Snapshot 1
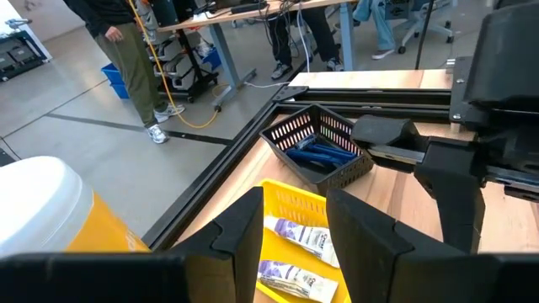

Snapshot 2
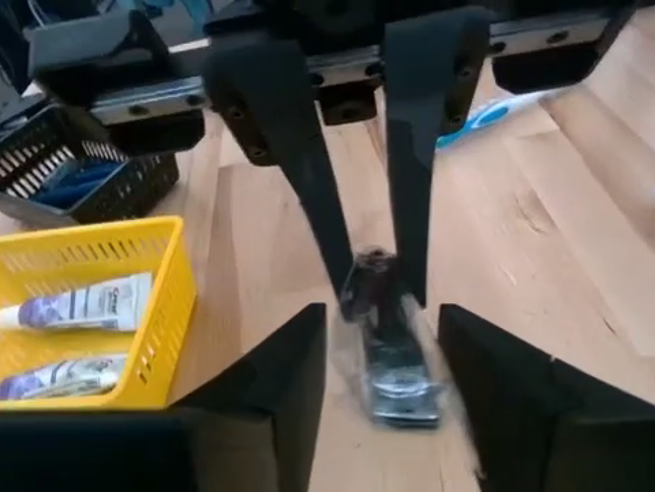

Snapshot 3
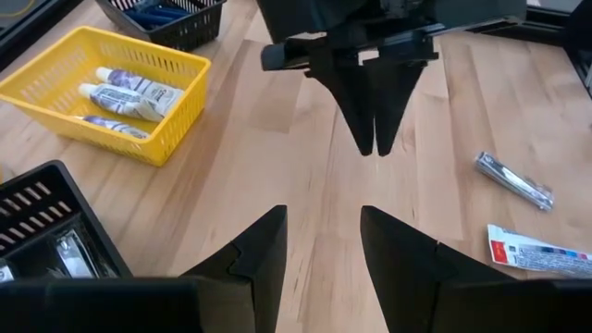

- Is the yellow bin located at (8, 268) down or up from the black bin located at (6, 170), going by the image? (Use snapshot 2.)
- Down
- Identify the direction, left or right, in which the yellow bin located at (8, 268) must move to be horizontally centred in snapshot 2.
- Right
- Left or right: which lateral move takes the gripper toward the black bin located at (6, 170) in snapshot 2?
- Left
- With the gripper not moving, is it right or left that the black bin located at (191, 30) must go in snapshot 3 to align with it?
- Right
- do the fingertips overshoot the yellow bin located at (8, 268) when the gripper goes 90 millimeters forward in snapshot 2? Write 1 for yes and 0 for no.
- 0
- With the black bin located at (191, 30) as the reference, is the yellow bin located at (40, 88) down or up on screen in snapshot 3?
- Down
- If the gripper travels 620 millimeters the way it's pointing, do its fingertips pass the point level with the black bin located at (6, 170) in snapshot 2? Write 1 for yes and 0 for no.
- 1
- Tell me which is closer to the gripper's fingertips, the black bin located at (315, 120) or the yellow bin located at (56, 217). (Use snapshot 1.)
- The yellow bin
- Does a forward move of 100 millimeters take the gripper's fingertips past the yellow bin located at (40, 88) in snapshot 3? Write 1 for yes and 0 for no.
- 0
